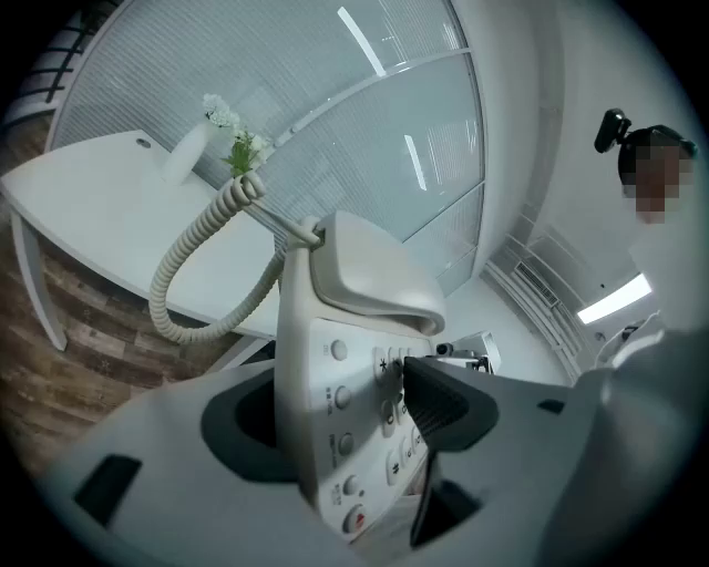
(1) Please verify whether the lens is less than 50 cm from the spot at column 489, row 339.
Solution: yes
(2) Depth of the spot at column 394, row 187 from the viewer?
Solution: 95.6 cm
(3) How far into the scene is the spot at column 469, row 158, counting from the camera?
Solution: 97.5 cm
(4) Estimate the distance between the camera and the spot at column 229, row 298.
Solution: 35.7 cm
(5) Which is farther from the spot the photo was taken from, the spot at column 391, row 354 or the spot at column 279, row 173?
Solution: the spot at column 279, row 173
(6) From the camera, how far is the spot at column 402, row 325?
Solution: 10.4 cm
